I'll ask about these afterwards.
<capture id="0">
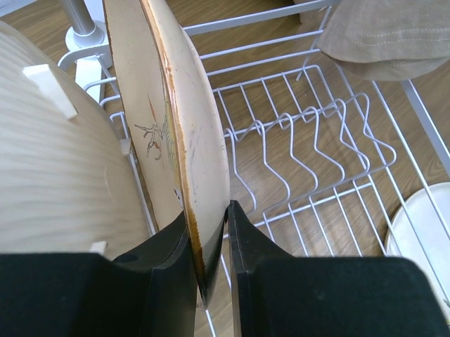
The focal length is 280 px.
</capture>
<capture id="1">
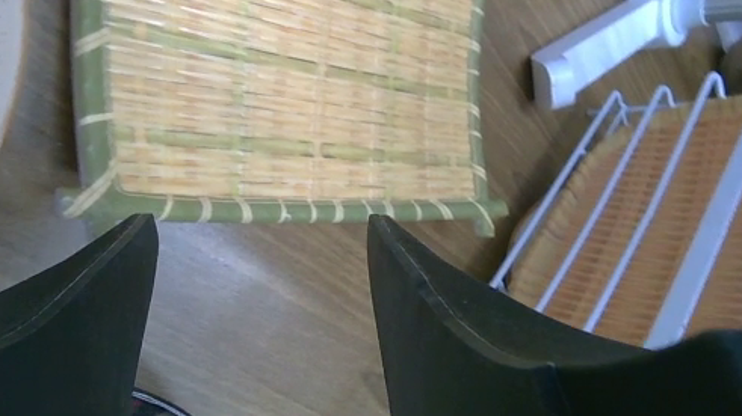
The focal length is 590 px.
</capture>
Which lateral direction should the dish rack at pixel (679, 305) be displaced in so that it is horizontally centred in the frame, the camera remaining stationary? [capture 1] Left.
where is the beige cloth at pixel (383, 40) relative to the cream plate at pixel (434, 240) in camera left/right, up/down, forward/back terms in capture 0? Left 0.149 m, up 0.178 m, back 0.147 m.
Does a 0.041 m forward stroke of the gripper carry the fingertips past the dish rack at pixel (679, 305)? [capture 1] Yes.
